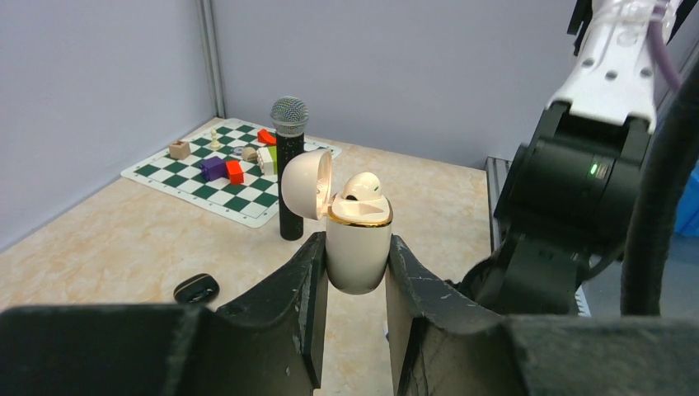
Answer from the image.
**Question:** How much farther from the viewer is pixel (43, 246) than pixel (346, 241)? (in centimeters) Answer in JSON.
**Answer:** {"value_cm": 41.4}

**Question:** Find the depth of pixel (520, 41). (in centimeters) Answer in JSON.
**Answer:** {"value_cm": 71.9}

**Question:** How far into the scene is pixel (471, 89), counting from the camera? (in centimeters) Answer in JSON.
**Answer:** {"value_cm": 79.5}

**Question:** Compute the depth of pixel (58, 313) in camera coordinates. (in centimeters) Answer in JSON.
**Answer:** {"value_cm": 3.4}

**Question:** Does pixel (476, 125) lie beyond 100 centimeters of the camera? Answer in JSON.
**Answer:** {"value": false}

**Question:** How far off is pixel (396, 97) from whoever took this picture? (in centimeters) Answer in JSON.
**Answer:** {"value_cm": 84.7}

